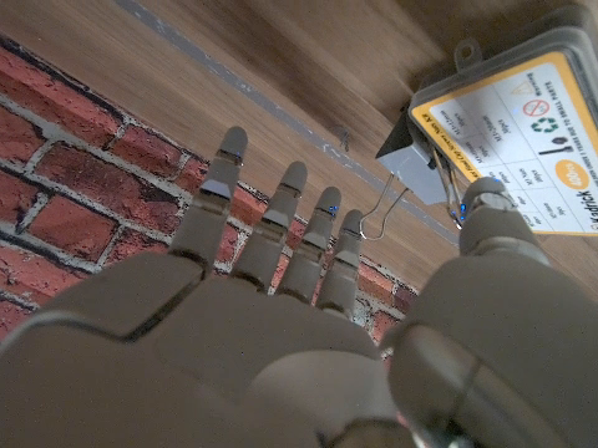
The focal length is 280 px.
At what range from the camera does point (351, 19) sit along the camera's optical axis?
128mm

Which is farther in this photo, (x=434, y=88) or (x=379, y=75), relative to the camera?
(x=379, y=75)

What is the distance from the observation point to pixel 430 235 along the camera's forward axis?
30.7cm

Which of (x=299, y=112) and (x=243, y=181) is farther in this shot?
(x=243, y=181)

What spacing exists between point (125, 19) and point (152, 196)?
0.254 metres

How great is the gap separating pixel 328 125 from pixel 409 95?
0.071 meters

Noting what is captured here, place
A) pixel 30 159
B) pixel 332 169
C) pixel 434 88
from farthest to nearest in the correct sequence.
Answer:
pixel 30 159
pixel 332 169
pixel 434 88

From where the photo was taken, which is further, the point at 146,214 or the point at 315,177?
the point at 146,214

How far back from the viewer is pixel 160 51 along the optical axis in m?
0.232

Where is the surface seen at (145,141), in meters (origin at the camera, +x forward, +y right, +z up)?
(0.446, -0.240, 0.119)

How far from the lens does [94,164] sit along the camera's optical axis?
41.0 centimetres

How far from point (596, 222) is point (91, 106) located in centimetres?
57.0

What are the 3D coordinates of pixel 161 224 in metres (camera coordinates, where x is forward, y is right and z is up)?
(0.423, -0.206, -0.002)

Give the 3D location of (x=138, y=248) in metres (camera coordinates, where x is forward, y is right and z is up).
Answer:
(0.403, -0.228, -0.033)

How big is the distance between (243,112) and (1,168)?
351mm

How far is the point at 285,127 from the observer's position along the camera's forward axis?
24.4cm

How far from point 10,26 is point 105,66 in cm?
13.3

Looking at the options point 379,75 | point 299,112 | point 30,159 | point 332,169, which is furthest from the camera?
point 30,159

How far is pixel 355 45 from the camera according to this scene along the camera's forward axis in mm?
139

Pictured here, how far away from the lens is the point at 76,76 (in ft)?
1.260

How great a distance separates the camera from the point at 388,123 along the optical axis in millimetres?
178

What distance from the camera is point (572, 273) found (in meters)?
0.233

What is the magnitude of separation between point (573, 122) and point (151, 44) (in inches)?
10.70
